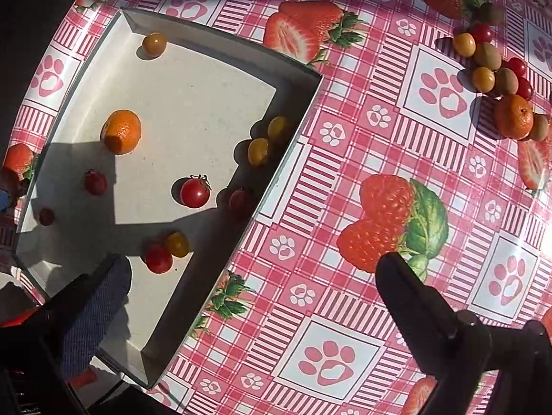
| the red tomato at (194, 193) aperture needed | 2 cm |
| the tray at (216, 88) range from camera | 24 cm |
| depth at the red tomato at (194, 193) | 22 cm |
